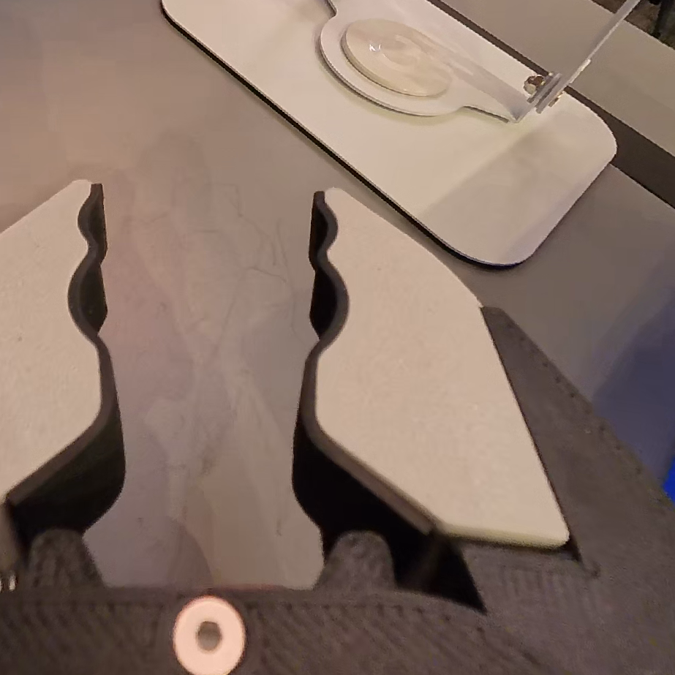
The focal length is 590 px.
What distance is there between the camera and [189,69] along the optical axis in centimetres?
25.6

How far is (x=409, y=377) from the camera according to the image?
0.284 ft

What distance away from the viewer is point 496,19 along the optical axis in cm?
38.9

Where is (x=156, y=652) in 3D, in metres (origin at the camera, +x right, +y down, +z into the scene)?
(-0.016, 0.026, 0.053)

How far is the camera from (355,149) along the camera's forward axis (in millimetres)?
266

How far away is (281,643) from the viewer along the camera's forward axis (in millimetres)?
56

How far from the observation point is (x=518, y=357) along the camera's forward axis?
93 millimetres

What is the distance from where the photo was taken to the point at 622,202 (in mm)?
326

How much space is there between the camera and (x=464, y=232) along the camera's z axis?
0.870 feet

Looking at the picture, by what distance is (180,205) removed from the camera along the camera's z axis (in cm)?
21.7
